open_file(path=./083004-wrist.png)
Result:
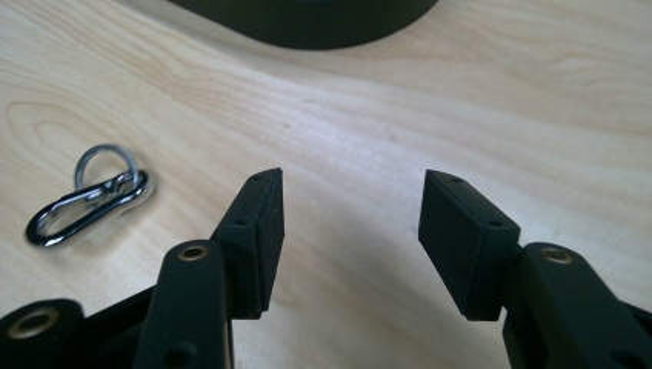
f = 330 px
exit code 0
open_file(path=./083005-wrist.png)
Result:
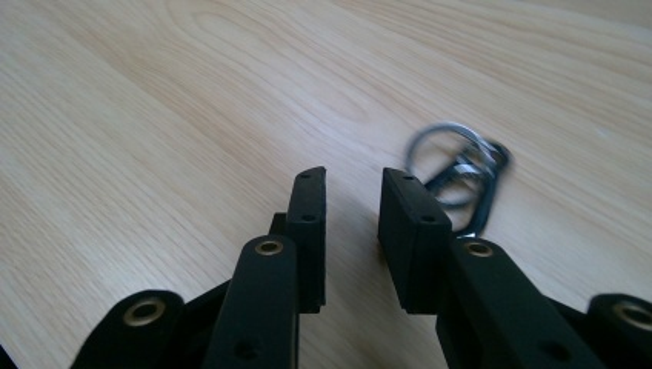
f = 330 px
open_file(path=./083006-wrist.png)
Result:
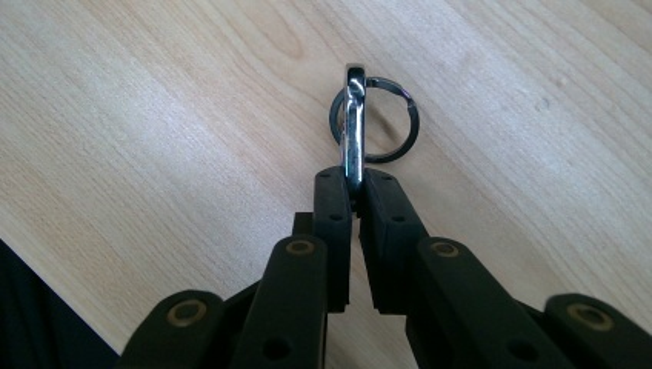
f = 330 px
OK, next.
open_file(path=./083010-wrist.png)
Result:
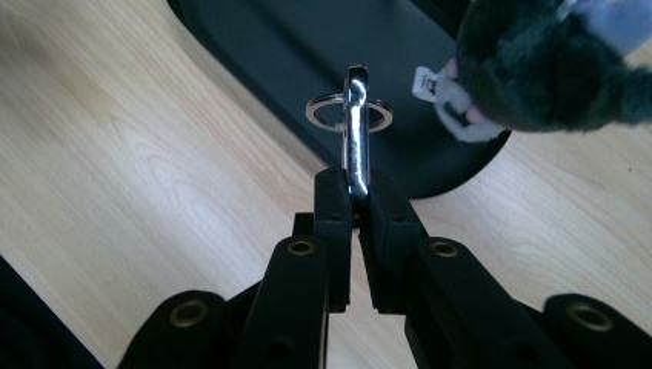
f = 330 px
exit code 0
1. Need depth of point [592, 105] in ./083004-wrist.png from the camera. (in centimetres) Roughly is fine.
15
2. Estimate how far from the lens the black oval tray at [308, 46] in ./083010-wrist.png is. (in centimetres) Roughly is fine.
26
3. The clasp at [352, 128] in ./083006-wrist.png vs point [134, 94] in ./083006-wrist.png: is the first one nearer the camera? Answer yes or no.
Yes
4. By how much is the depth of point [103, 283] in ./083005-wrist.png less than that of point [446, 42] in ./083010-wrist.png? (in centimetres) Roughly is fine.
15
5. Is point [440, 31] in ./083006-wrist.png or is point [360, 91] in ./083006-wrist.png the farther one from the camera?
point [440, 31] in ./083006-wrist.png
